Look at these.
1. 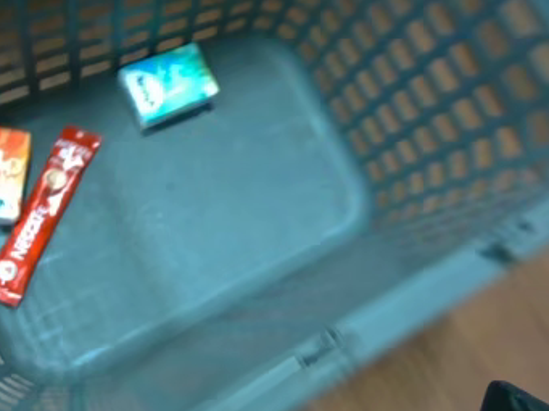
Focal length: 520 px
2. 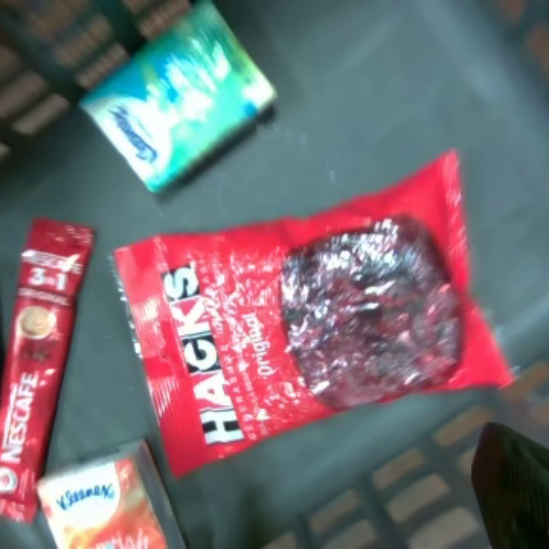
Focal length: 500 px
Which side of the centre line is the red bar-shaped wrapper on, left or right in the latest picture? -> left
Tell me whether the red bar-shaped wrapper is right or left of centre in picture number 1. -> left
